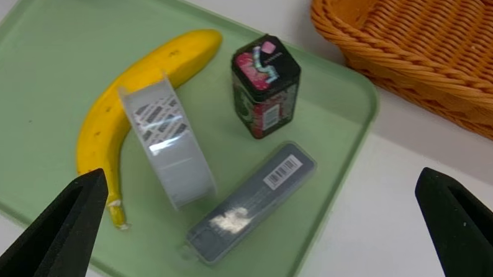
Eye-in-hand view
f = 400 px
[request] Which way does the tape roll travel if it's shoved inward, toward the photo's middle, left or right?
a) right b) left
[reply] a
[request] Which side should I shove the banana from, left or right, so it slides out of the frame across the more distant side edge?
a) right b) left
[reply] b
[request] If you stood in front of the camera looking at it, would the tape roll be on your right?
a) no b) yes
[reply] b
